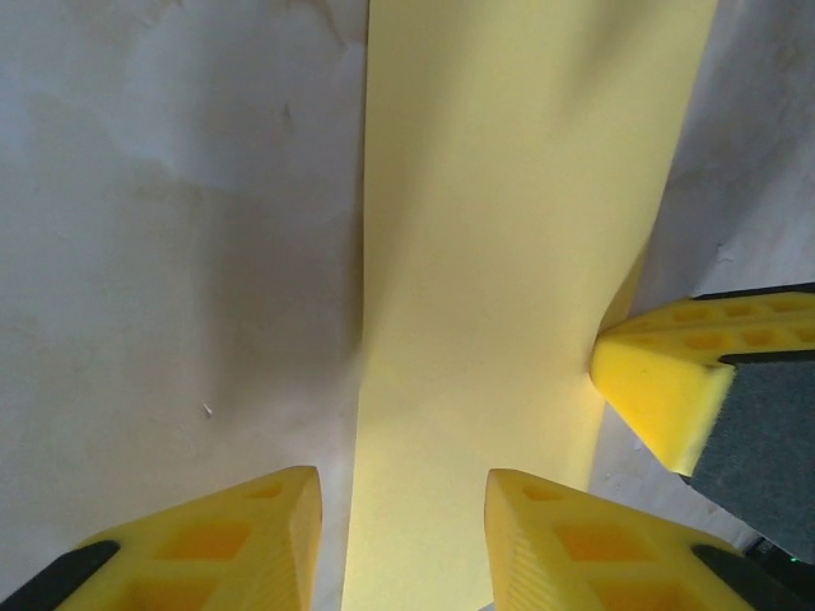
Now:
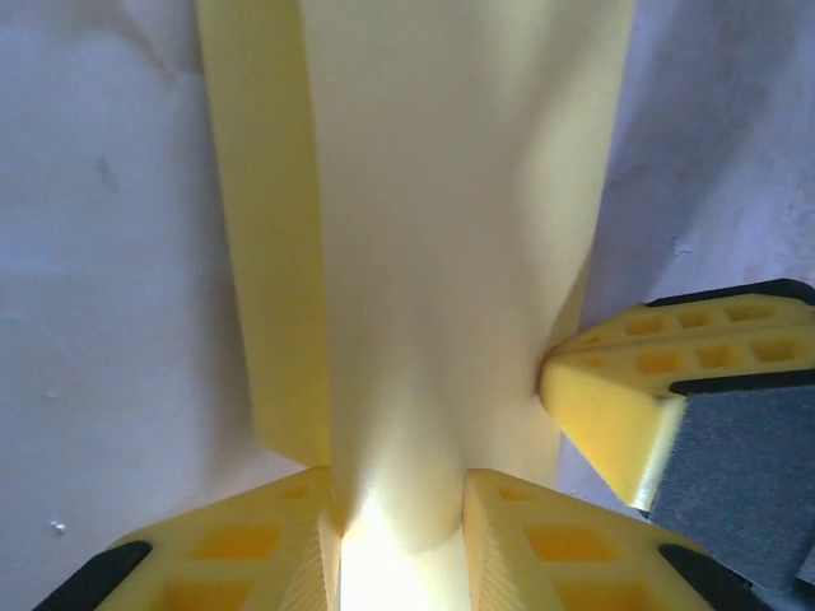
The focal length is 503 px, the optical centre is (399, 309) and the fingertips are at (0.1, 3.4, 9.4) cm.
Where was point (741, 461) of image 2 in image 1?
[782, 430]
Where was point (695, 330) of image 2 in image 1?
[741, 318]
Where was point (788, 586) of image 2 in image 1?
[808, 551]
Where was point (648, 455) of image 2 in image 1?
[694, 421]
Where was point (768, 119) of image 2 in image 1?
[811, 144]
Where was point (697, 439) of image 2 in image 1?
[742, 407]
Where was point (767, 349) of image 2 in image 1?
[808, 333]
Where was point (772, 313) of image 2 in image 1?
[811, 307]
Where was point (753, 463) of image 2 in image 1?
[793, 433]
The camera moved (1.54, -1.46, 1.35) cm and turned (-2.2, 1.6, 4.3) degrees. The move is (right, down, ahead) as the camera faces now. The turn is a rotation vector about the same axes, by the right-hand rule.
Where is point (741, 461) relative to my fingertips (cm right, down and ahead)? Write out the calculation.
In image 1: (782, 430)
Lens distortion: small
Without the rotation = (782, 430) rotated by (2.2, -1.6, -4.3) degrees = (765, 380)
Parallax in y = 380 - 461 = -81 px
Pixels from centre = 380 - 309 = 71 px
Depth = (focal length * move down - pixels from centre * move ahead) / parallax = (503 * (-1.46) - 71 * 1.35) / (-81) = (-734.38 - 95.85) / (-81) = -830.23 / (-81) = 10.2 cm
Right of the camera ~ 7.1 cm
Down from the camera ~ 3.1 cm
Offset = (right, down, depth) - fingertips = (7.1, 3.1, 10.2) - (0.1, 3.4, 9.4) = (7.0, -0.3, 0.8) cm
If I closed now, would that point be between the fingertips? no
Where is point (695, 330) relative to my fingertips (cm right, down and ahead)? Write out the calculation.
In image 1: (741, 318)
Lens distortion: small
Without the rotation = (741, 318) rotated by (2.2, -1.6, -4.3) degrees = (720, 274)
Parallax in y = 274 - 330 = -56 px
Pixels from centre = 274 - 309 = -35 px
Depth = (focal length * move down - pixels from centre * move ahead) / parallax = (503 * (-1.46) - (-35) * 1.35) / (-56) = (-734.38 - (-47.25)) / (-56) = -687.13 / (-56) = 12.3 cm
Right of the camera = (x - centre x) * depth / focal length = (695 - 399) * 12.3 / 503 = 7.2 cm
Down from the camera = (y - centre y) * depth / focal length = (330 - 309) * 12.3 / 503 = 0.5 cm
Offset = (right, down, depth) - fingertips = (7.2, 0.5, 12.3) - (0.1, 3.4, 9.4) = (7.1, -2.9, 2.9) cm
If I closed now, would that point be between the fingertips? no
